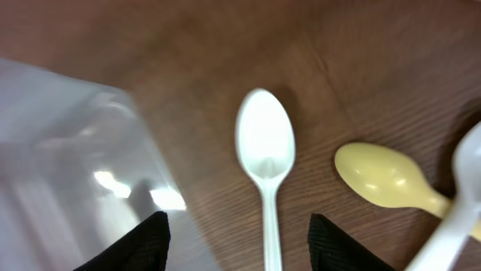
**In this picture, the yellow spoon is left of the gripper or right?**
right

**How much farther forward along the tool axis is the yellow spoon than the fingertips (cm)? Number only.**
5.1

